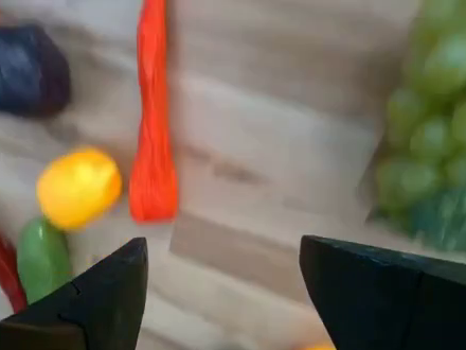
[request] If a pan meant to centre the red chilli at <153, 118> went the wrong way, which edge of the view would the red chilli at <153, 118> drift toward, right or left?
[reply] left
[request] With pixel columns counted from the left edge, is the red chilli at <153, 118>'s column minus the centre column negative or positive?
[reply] negative
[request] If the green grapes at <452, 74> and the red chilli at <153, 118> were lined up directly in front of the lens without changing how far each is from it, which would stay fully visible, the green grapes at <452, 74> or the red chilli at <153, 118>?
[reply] the green grapes
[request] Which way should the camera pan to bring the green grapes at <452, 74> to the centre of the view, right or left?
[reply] right
